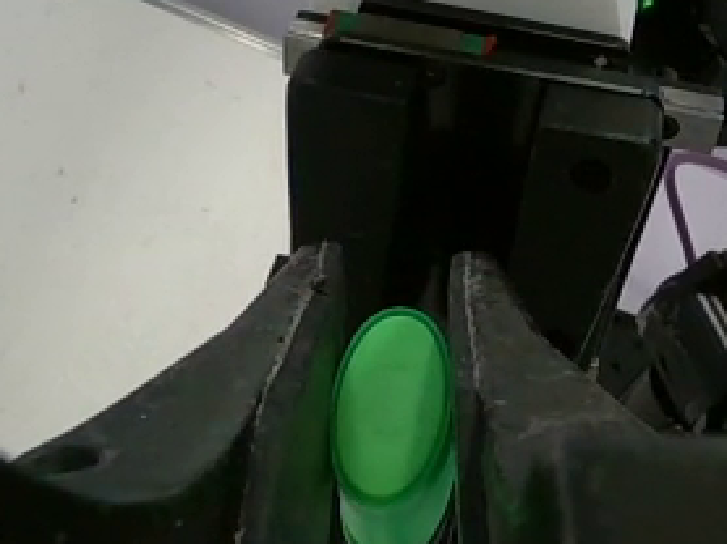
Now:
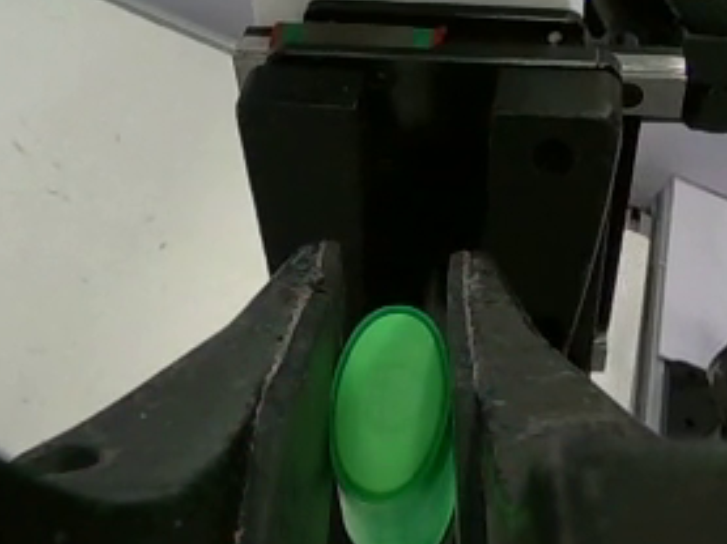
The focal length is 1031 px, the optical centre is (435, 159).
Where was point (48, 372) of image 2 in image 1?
out of view
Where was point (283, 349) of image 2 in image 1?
on the gripper
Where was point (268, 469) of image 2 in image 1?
on the gripper
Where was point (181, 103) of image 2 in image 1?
[89, 50]
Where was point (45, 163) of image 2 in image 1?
out of view
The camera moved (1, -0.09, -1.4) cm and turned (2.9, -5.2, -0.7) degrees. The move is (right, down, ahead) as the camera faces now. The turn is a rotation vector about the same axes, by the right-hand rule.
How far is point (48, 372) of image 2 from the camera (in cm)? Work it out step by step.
Match in image 1: out of view, so can't triangulate
Depth by eye ≈ 51.5 cm
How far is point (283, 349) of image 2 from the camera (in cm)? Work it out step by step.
Match in image 1: it moves with the camera, so can't triangulate
Depth by eye ≈ 10.3 cm
